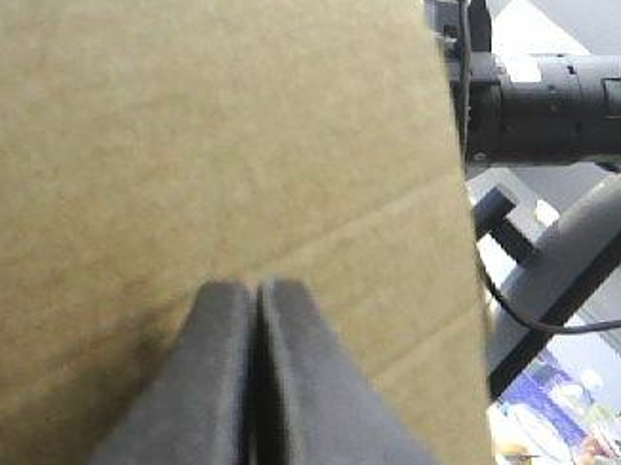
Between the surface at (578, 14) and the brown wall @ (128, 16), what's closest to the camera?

the brown wall @ (128, 16)

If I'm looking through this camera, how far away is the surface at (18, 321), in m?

0.103 m

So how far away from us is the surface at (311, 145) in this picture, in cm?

14.2 cm

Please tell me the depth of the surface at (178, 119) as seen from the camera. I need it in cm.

12.0 cm

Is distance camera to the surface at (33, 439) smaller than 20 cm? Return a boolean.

true

